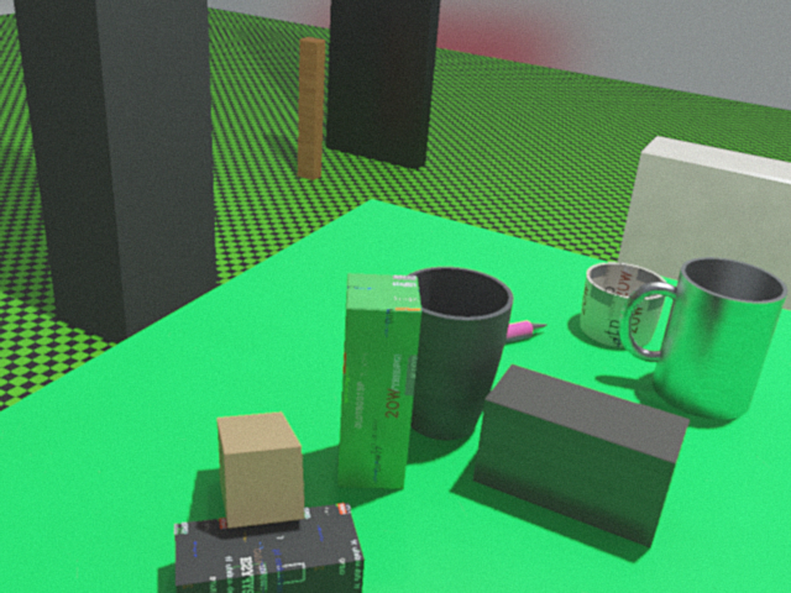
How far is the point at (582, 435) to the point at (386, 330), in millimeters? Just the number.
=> 136
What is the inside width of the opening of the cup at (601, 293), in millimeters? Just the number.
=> 67
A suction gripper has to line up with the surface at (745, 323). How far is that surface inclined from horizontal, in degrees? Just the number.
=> 90
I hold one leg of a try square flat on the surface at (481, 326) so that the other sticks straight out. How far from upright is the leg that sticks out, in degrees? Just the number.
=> 89
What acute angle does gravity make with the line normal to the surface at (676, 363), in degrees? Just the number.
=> 90
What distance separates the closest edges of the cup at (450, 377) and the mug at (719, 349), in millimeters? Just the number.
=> 122
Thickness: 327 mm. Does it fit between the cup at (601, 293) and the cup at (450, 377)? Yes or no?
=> No
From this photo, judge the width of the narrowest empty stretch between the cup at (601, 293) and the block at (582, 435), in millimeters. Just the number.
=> 180
